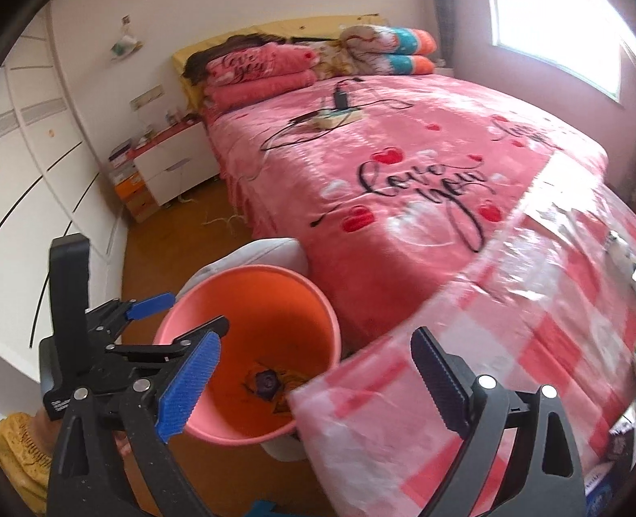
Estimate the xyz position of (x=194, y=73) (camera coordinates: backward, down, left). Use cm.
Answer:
(-101.0, -106.5, 70.6)

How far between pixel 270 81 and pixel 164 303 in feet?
4.55

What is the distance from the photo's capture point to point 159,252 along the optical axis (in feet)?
3.90

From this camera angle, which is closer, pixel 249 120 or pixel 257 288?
pixel 257 288

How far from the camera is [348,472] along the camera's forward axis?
0.10 meters

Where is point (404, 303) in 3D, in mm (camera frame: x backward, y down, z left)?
(-285, 53, -104)

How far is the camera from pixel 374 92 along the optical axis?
3.134 feet

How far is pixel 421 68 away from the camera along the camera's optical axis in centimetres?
137.0

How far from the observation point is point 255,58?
1004mm

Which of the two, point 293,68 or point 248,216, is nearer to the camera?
point 248,216

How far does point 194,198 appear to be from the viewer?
1475 mm

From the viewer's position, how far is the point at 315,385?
146 mm

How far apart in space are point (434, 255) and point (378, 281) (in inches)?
3.26

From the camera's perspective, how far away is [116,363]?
108 mm

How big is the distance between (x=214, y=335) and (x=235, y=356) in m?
0.34

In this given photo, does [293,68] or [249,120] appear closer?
[249,120]

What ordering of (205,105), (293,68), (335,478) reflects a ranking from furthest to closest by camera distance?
(205,105) → (293,68) → (335,478)

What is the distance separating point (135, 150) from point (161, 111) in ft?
1.23

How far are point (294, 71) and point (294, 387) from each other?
5.025 feet

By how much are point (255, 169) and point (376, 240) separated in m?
0.47

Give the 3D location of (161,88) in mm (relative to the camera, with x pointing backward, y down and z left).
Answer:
(-1230, -1239, 1130)

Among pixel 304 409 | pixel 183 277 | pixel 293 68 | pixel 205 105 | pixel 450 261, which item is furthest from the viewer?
pixel 205 105

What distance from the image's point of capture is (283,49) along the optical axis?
1.06m
